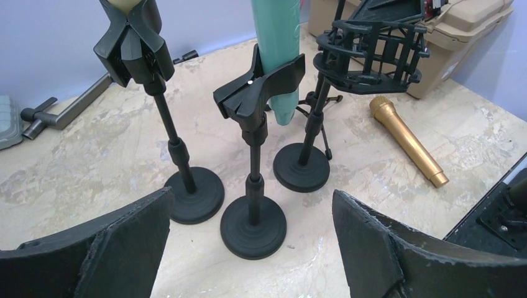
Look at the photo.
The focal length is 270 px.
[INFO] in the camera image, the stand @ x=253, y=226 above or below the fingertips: below
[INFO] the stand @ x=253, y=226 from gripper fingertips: 30.0 centimeters
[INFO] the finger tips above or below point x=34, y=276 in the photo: above
